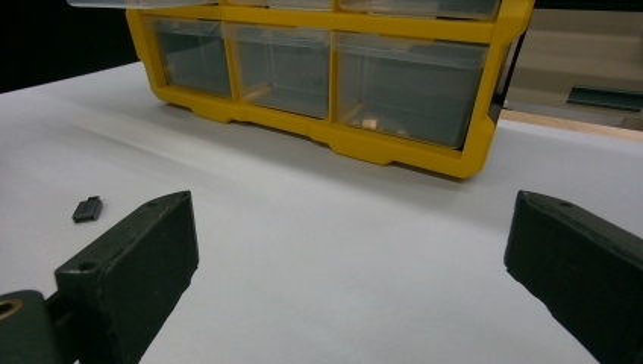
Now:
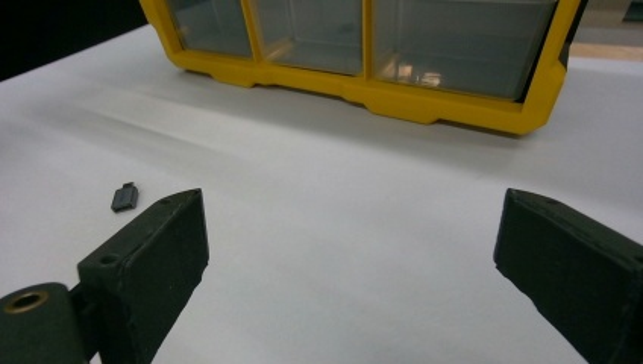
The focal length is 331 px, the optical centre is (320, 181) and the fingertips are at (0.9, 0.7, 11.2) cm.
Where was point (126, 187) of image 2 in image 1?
[91, 199]
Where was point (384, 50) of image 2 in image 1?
[349, 100]
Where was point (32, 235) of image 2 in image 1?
out of view
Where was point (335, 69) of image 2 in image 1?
[305, 111]
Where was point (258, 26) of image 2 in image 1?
[239, 70]
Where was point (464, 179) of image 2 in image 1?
[412, 213]
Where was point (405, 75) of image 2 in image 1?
[366, 121]
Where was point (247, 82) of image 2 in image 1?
[224, 118]
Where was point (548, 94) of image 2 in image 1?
[481, 144]
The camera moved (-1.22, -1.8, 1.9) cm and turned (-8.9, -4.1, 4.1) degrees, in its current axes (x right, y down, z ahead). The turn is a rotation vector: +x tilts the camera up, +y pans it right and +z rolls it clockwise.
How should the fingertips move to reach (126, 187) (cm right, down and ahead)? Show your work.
In image 1: (91, 199)
Lens distortion: small
Without the rotation = (91, 199) rotated by (8.9, 4.1, -4.1) degrees = (124, 163)
Disparity in y = 163 - 187 = -24 px
Pixels from centre = 163 - 181 = -18 px
Depth = (focal length · move down - pixels from centre · move ahead) / disparity = (331 · (-1.8) - (-18) · 1.9) / (-24) = (-595.8 - (-34.2)) / (-24) = -561.6 / (-24) = 23.4 cm
Right of the camera ≈ -13.9 cm
Down from the camera ≈ 0.4 cm
Offset = (right, down, depth) - fingertips = (-13.9, 0.4, 23.4) - (0.9, 0.7, 11.2) = (-14.8, -0.3, 12.2) cm
Between the fingers? no
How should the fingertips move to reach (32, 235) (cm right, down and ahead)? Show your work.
In image 1: out of view, so can't triangulate
Depth by eye ≈ 21.8 cm
Right of the camera ≈ -19.2 cm
Down from the camera ≈ 3.6 cm
Offset = (right, down, depth) - fingertips = (-19.2, 3.6, 21.8) - (0.9, 0.7, 11.2) = (-20.1, 2.9, 10.6) cm
Between the fingers? no
